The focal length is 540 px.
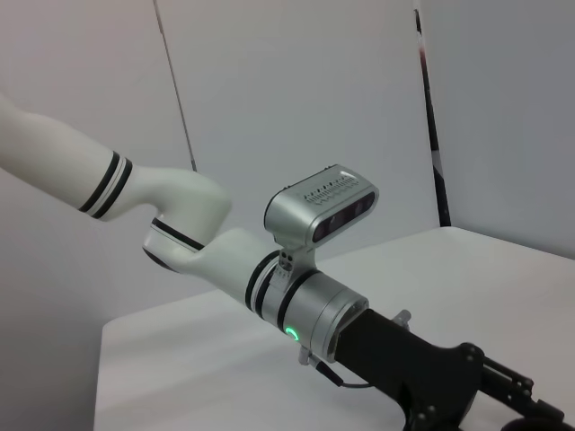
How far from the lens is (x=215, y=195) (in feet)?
1.638

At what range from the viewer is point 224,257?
465 mm

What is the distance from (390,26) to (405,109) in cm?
13.2

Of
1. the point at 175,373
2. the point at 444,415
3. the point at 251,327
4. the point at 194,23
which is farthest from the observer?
the point at 194,23

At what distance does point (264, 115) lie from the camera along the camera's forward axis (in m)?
0.817

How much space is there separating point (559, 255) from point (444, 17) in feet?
1.271

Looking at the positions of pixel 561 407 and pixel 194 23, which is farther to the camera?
pixel 194 23

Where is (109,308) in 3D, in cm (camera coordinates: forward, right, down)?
(79.6, -26.8, 13.3)

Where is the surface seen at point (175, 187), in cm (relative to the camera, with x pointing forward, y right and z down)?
(48.8, -10.6, -2.7)

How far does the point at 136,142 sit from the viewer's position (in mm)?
766

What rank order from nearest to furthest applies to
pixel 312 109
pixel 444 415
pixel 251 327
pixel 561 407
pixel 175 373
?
pixel 444 415, pixel 561 407, pixel 175 373, pixel 251 327, pixel 312 109

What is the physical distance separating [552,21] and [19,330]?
31.26 inches

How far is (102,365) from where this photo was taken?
658 mm

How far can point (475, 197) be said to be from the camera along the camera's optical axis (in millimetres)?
882

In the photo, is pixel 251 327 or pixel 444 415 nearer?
pixel 444 415

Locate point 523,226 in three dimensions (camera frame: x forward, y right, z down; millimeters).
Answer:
(793, 332, 14)

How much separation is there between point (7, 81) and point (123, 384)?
411 millimetres

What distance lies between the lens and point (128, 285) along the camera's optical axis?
0.800m

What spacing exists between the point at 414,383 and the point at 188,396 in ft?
0.871

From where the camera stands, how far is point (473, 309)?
2.026ft

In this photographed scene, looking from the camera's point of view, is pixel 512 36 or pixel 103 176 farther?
pixel 512 36

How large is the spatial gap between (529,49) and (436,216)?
0.341 metres

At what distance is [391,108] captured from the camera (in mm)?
885
